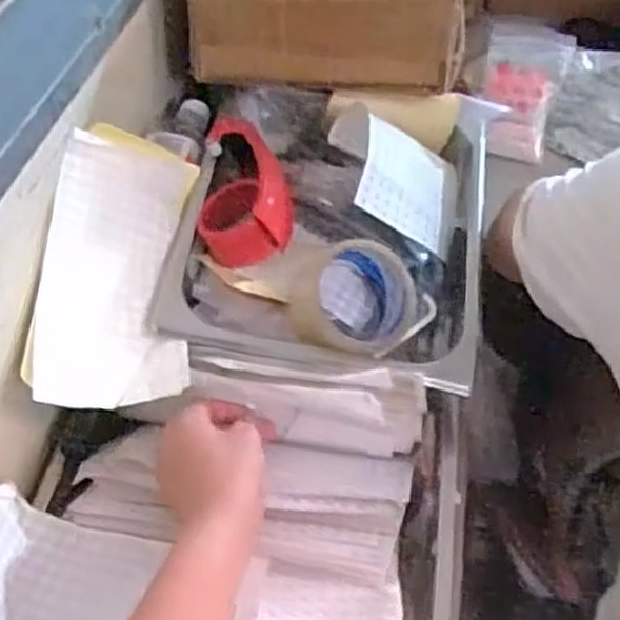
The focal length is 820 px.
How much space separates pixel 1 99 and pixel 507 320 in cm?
54.4

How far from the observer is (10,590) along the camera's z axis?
54.2 cm

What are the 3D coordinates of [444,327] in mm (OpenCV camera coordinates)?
(114, 15, 707)

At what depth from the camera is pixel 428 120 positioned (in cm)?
79.7

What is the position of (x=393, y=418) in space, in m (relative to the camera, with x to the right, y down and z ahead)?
(0.061, 0.080, 0.617)

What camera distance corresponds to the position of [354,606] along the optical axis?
0.560 m

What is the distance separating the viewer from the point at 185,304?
66.2 centimetres

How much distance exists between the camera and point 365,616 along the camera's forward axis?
556 mm

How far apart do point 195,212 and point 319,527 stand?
0.964ft

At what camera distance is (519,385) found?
0.865 m

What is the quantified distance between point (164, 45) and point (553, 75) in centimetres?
42.0

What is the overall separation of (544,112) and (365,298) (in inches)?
14.18

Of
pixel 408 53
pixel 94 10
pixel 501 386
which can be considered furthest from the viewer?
pixel 501 386

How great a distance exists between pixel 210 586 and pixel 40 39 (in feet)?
1.270

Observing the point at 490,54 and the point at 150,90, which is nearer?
the point at 150,90

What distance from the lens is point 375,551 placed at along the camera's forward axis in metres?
0.584

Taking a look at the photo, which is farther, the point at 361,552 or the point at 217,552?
the point at 361,552

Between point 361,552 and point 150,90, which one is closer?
point 361,552

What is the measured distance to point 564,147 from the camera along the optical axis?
36.49 inches

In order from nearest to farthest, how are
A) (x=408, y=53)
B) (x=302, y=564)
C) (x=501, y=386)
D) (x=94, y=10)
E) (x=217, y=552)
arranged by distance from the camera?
(x=217, y=552) → (x=302, y=564) → (x=94, y=10) → (x=408, y=53) → (x=501, y=386)

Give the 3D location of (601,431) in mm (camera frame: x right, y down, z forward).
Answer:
(288, 119, 835)

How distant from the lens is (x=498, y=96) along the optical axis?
0.915 metres

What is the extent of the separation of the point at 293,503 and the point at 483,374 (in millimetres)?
342
